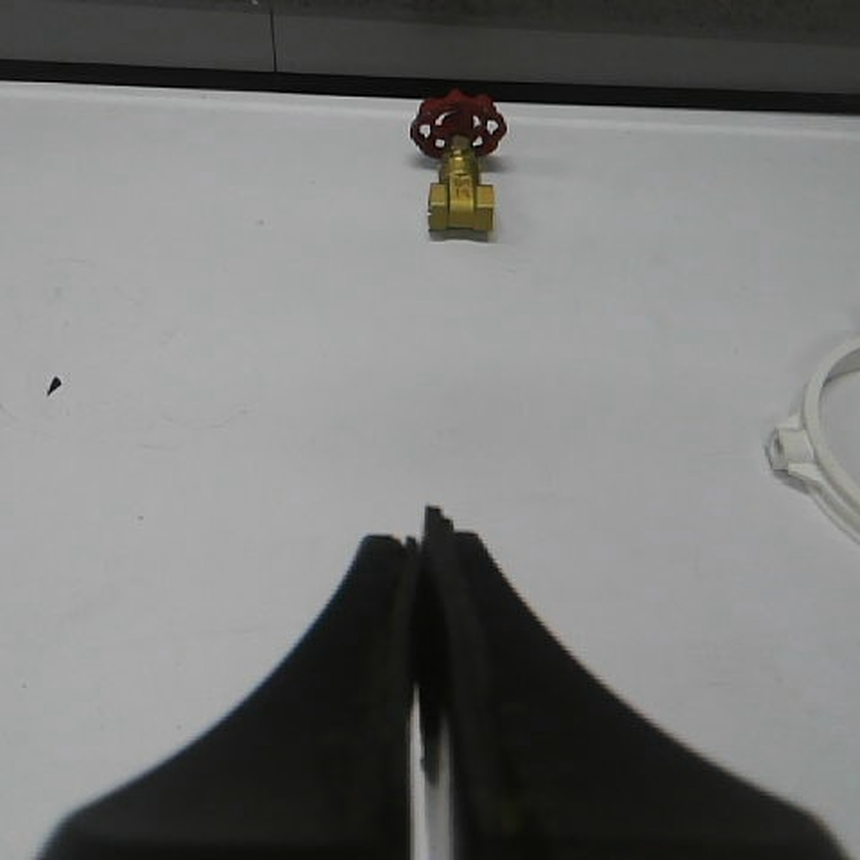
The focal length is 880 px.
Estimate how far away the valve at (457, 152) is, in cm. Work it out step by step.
Real size ≈ 7.4 cm
Edges: (455, 229), (459, 91)
Size in pixels = √((459 - 455)² + (229 - 91)²) = 138 px
Distance = focal length · real size / size in pixels = 880 · 7.4 / 138 = 47.2 cm
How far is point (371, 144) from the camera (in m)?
0.517
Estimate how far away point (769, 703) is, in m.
0.327
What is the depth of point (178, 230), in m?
0.463
